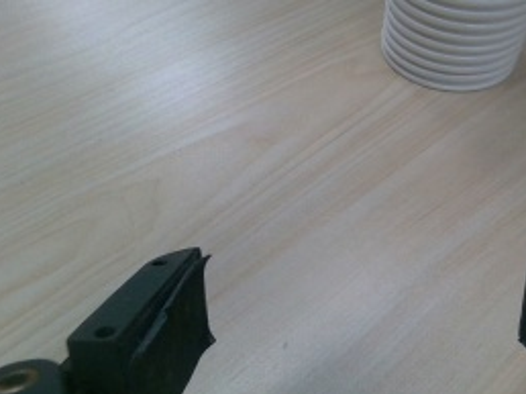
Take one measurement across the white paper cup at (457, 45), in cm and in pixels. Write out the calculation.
Actual span ≈ 6.8 cm
Endpoints: (382, 45), (520, 45)
Apparent span = 520 − 382 = 138 px
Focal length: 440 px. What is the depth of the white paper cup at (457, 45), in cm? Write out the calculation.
Distance from the camera = focal length × actual span ÷ apparent span = 440 × 6.8 ÷ 138 = 21.7 cm
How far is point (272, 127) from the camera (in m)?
0.209
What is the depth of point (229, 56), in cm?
24.0
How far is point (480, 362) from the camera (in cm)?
15.0
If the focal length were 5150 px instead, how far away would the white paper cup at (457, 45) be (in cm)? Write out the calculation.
Distance from the camera = focal length × actual span ÷ apparent span = 5150 × 6.8 ÷ 138 = 253.8 cm
